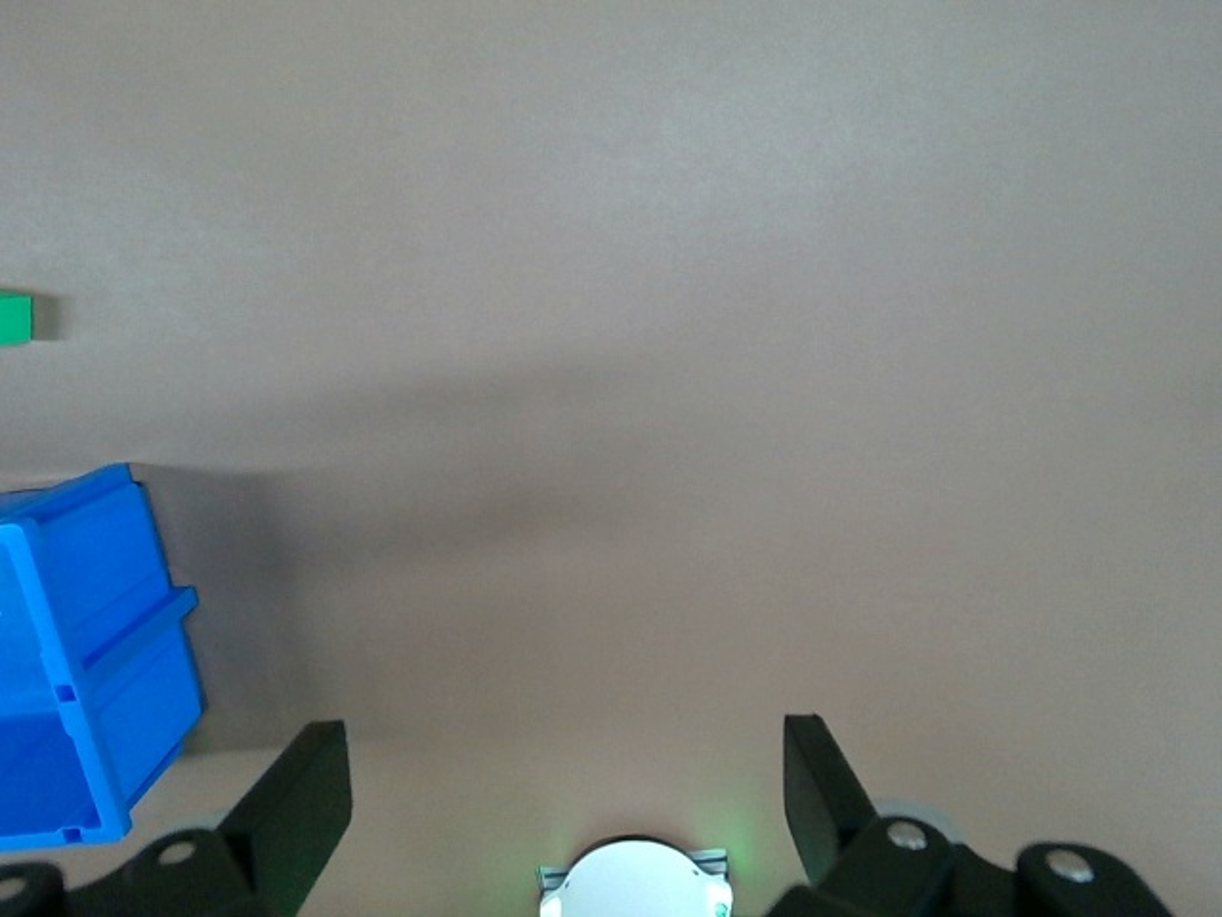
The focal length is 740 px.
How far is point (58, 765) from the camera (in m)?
0.599
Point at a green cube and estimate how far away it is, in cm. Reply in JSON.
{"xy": [14, 304], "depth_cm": 55.4}
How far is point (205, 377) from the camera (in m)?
0.590
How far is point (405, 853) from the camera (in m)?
0.720
